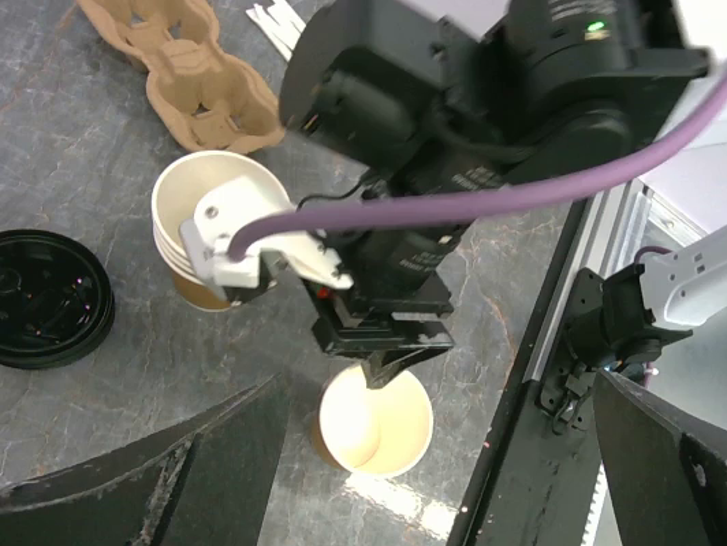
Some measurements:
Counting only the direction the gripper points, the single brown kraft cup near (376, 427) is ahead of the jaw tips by 14.9 centimetres.
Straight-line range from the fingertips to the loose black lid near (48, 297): 35.7 centimetres.
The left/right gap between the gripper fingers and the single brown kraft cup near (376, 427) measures 5.9 centimetres to the left.
